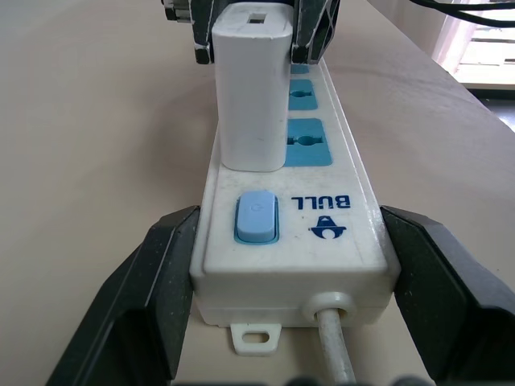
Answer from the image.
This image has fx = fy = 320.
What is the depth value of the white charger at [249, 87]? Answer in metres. Its depth is about 0.090 metres.
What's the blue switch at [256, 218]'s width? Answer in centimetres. It's about 1.2 centimetres across.
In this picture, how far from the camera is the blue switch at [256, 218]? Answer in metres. About 0.093 metres from the camera.
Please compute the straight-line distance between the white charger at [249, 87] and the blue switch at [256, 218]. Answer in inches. About 1.5 inches.
